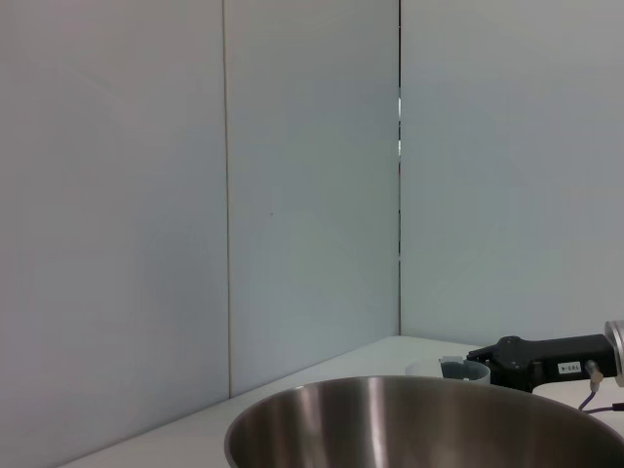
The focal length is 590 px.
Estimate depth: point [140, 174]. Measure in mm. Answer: 567mm
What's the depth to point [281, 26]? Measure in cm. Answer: 72.3cm
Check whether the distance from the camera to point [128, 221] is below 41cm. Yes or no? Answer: No
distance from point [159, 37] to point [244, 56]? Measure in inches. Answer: 4.7in
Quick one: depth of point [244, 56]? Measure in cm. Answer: 67.4cm
